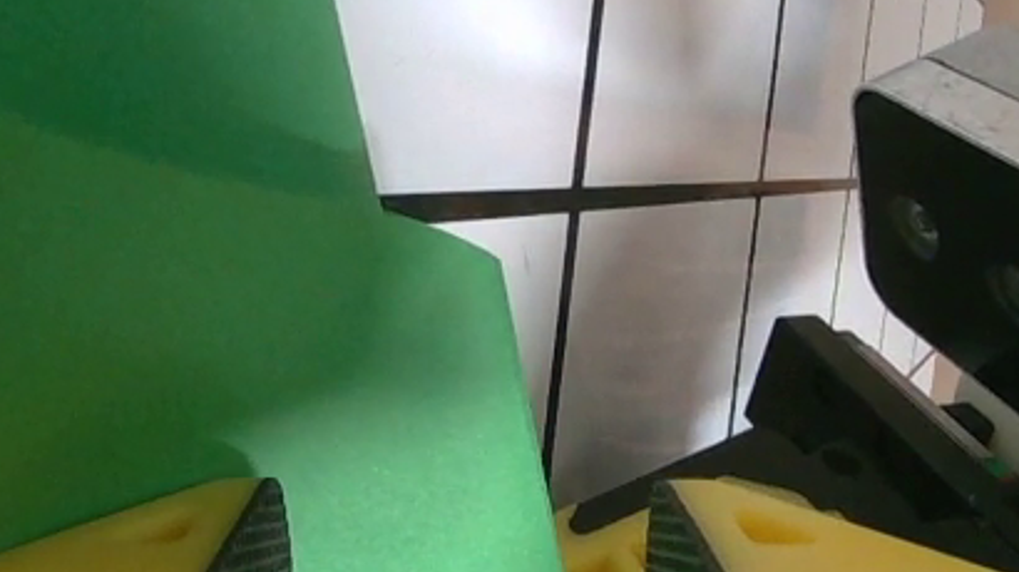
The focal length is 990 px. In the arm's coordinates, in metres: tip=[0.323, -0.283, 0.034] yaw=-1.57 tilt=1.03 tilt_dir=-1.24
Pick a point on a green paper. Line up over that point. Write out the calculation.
Green paper: at (38, 187)
Spot straight below the gripper: (373, 491)
Error right in the picture ≈ -0.029 m
Error up in the picture ≈ 0.036 m
Picture right, in the arm's axes = (cos(yaw), sin(yaw)) = (cos(-1.57), sin(-1.57)) = (0.001, -1.000)
Picture up, in the arm's axes = (-sin(yaw), cos(yaw)) = (1.000, 0.001)
Move = error right · picture right + error up · picture up = -0.029 · (0.001, -1.000) + 0.036 · (1.000, 0.001) = (0.036, 0.029) m
Goal = tip + move = (0.323, -0.283) + (0.036, 0.029) = (0.359, -0.254) m
Distance to move = √(0.036² + 0.029²) = 0.046 m
Lined up before moving (within 0.02 m)? 0.046 ≥ 0.02, so no
